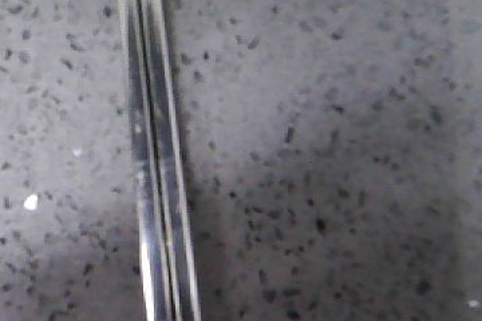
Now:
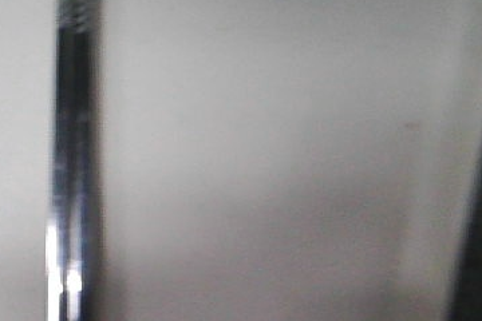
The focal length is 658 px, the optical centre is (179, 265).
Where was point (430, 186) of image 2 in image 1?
out of view
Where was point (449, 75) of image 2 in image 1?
out of view
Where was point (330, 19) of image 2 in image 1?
out of view
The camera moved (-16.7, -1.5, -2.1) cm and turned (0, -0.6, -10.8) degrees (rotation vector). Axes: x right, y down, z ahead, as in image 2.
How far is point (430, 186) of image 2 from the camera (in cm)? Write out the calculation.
In image 1: out of view, so can't triangulate
Depth by eye ≈ 15.2 cm
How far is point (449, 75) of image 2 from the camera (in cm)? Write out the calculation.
In image 1: out of view, so can't triangulate
Depth by eye ≈ 14.7 cm
